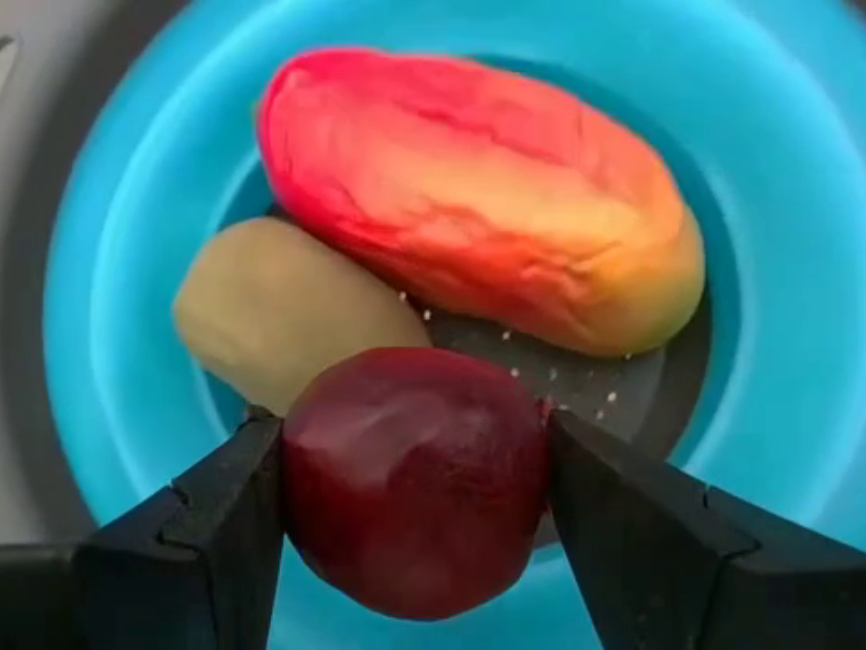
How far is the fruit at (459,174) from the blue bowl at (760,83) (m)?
0.065 m
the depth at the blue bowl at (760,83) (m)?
0.121 m
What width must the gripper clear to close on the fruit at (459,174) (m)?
0.056 m
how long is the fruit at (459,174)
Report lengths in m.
0.111 m
